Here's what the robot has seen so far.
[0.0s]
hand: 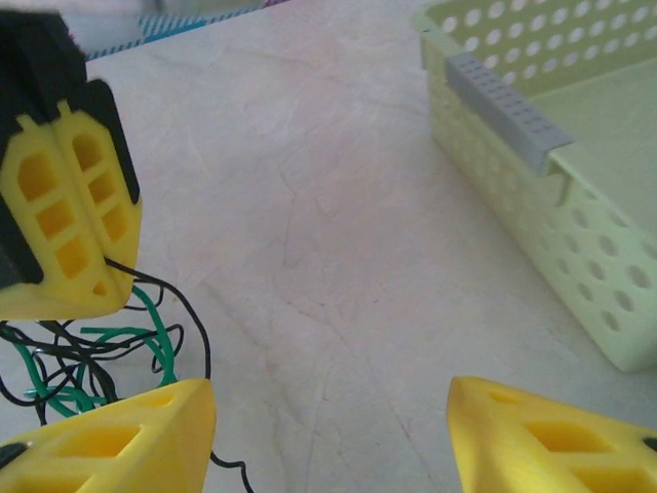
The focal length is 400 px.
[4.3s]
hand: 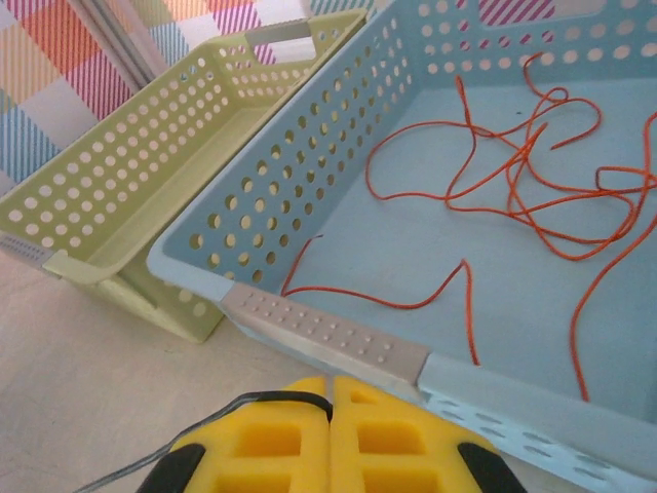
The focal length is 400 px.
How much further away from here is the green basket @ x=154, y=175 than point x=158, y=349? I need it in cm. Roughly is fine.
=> about 14 centimeters
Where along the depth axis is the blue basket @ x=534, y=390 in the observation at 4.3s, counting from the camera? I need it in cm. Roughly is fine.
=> about 9 centimeters
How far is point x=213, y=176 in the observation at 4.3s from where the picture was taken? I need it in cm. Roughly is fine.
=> about 22 centimeters
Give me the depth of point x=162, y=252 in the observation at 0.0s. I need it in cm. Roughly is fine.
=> about 26 centimeters
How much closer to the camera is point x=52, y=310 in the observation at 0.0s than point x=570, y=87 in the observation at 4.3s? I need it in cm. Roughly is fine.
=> 18 centimeters
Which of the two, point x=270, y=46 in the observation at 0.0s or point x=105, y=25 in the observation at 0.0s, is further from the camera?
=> point x=105, y=25 in the observation at 0.0s
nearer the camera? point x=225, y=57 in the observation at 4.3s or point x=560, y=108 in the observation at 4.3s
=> point x=560, y=108 in the observation at 4.3s
